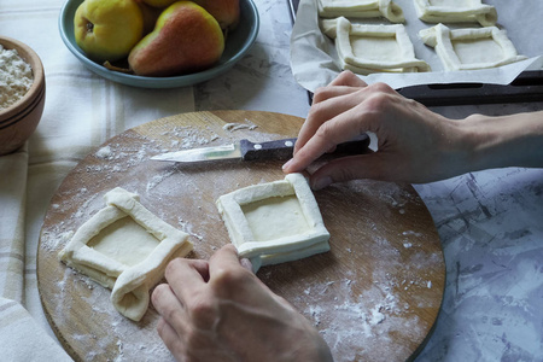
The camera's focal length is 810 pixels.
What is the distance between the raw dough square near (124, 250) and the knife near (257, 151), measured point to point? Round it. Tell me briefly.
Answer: Somewhere around 6 inches.
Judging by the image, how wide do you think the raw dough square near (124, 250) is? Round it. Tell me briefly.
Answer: Around 3 inches across.
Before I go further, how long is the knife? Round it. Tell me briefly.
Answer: Maybe 8 inches.
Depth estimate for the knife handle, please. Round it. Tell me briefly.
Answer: Close to 28 inches.
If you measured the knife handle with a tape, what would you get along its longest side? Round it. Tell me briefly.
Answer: I make the knife handle about 4 inches.
